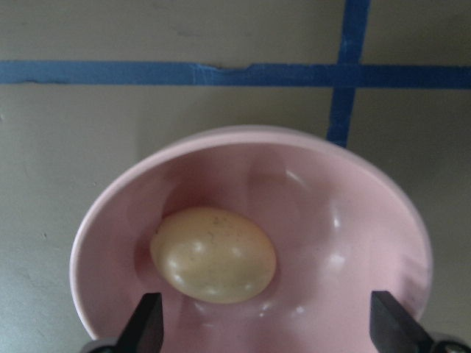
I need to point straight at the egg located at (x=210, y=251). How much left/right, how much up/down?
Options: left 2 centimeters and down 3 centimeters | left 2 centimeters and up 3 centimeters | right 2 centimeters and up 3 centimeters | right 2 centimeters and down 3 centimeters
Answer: left 2 centimeters and up 3 centimeters
